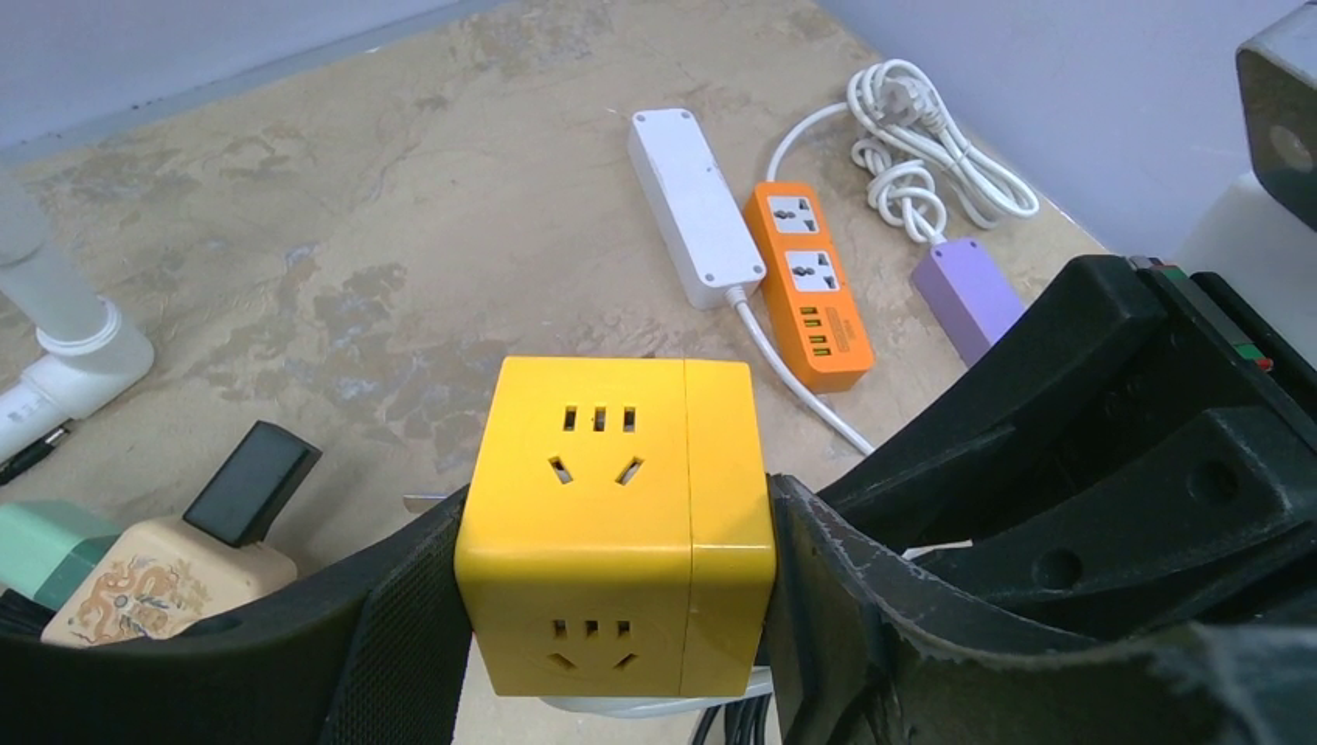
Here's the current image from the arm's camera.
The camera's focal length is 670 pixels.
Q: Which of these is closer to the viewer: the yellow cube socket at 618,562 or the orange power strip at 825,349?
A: The yellow cube socket
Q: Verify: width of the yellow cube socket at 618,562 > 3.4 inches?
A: Nope
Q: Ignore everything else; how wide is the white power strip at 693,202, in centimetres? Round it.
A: 6 centimetres
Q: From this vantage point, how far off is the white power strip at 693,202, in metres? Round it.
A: 0.46 metres
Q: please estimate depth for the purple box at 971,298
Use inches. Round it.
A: 19 inches
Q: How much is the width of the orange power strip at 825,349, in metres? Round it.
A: 0.06 metres
